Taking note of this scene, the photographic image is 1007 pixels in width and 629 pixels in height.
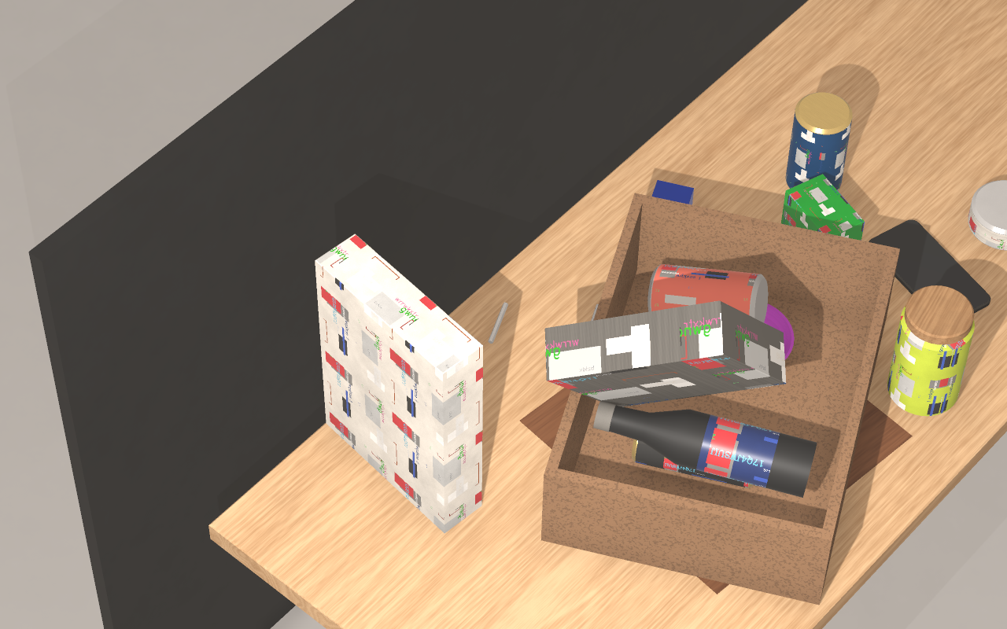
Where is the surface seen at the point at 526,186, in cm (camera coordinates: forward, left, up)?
(343.5, -3.0, 16.6)

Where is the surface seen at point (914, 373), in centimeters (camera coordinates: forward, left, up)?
(285.2, -44.4, -6.3)

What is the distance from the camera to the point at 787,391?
292.4cm

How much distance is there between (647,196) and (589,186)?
25.35 inches

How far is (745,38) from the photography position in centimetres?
372.9

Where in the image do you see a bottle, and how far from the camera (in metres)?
[717, 445], 2.749 metres

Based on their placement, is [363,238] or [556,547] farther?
[363,238]

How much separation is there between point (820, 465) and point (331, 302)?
572 mm

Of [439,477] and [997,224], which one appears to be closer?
[439,477]

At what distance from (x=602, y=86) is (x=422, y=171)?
0.37 m

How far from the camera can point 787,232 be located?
2.92 meters

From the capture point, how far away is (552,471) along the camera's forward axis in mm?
2710

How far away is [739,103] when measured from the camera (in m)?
3.20

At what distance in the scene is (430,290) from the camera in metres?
3.38

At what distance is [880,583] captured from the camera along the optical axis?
11.821 feet

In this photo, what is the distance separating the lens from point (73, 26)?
4.25 m

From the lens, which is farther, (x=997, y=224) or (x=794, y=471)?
(x=997, y=224)

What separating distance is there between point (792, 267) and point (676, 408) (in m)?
0.21
